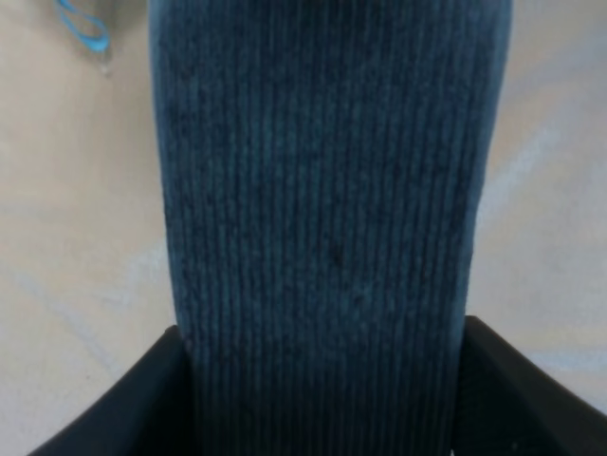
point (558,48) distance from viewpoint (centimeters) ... 35
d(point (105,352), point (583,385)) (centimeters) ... 36
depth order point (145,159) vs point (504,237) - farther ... point (145,159)
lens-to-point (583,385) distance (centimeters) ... 38
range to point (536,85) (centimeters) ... 36
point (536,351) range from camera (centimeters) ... 38
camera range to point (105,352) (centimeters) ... 49
